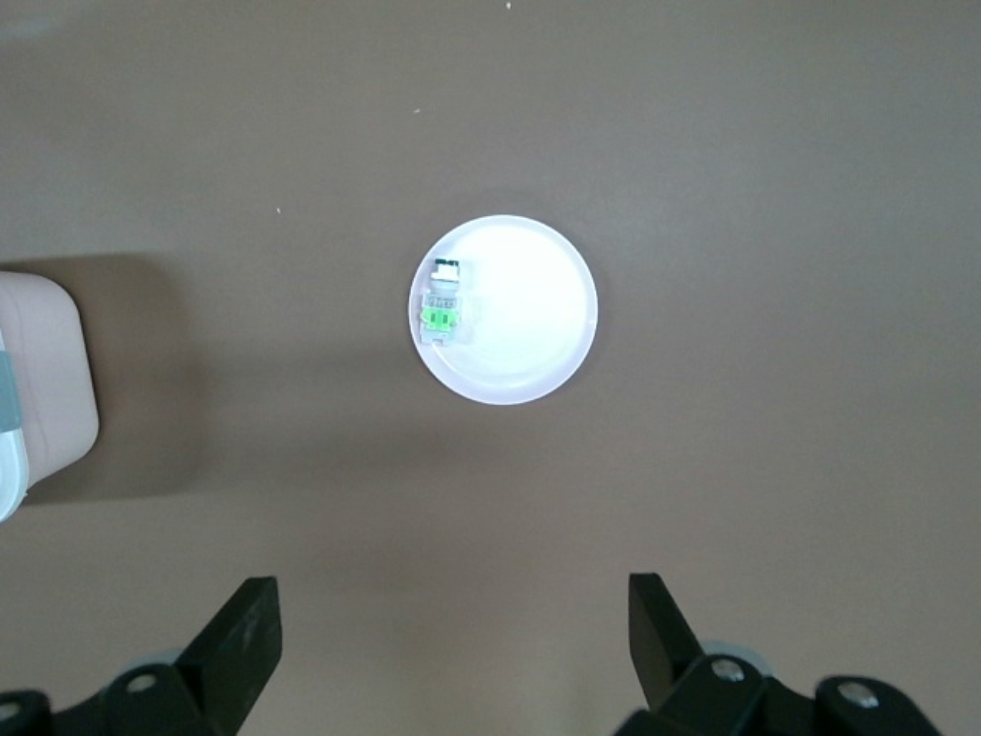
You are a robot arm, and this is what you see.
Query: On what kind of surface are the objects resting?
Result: They are resting on a plain, smooth, greyish-brown surface.
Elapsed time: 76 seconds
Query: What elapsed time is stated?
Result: The stated elapsed time is 76 seconds.
Query: Tell me the distance from the camera to the object @ (443,305). Use mm. Format: JSON
Result: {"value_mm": 569}
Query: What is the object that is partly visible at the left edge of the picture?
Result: It is a pale plastic container with a light blue part.
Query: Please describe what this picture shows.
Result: A round white dish holding a small clear and green part lies between a pale container at the left edge and two black gripper fingers at the bottom.
Query: I'd like to know the width of the plate @ (537,345). Use mm. Format: JSON
Result: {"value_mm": 185}
